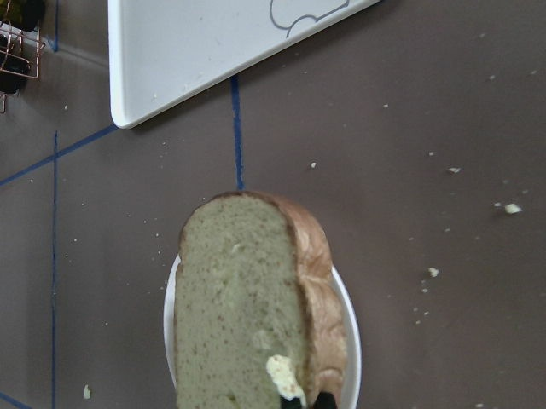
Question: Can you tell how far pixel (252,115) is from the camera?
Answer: Approx. 0.350 m.

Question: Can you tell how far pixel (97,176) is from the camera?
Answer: Approx. 0.522 m.

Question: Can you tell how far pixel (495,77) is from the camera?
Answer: Approx. 0.229 m.

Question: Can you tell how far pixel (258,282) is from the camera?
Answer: Approx. 0.200 m.

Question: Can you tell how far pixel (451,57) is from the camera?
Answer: Approx. 0.246 m.

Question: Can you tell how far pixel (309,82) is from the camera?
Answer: Approx. 0.314 m.

